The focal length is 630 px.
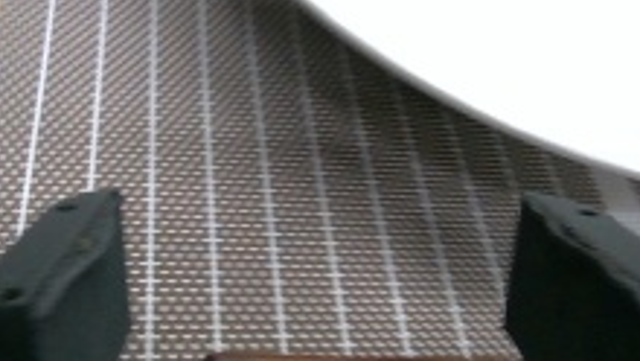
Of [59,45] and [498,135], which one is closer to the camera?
[59,45]

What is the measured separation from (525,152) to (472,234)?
35 millimetres

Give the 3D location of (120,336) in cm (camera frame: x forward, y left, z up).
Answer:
(9.2, 3.0, -2.4)

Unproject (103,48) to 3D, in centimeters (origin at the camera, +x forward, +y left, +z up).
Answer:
(15.6, 5.4, 3.3)

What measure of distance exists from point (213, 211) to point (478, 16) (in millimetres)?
109

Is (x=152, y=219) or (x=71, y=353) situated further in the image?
(x=152, y=219)

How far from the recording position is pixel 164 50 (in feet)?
0.528

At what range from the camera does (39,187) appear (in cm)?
12.7

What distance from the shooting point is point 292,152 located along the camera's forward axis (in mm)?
151

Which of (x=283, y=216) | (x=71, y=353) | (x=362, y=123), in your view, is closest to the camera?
(x=71, y=353)

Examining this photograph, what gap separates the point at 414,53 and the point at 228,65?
2.15 inches

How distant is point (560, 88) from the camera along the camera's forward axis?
183 millimetres

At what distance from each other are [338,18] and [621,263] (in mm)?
71

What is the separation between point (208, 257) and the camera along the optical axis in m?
0.127

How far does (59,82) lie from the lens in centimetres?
14.6

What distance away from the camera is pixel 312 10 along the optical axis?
126mm

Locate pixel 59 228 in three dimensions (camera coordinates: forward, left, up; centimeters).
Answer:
(8.4, 3.6, -0.7)

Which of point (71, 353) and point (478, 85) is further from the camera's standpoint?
point (478, 85)

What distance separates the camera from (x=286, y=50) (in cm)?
17.3

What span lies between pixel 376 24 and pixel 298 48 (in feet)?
0.144

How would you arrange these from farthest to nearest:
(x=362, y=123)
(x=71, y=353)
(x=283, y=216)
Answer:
1. (x=362, y=123)
2. (x=283, y=216)
3. (x=71, y=353)

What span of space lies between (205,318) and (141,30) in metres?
0.082

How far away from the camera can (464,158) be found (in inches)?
6.48
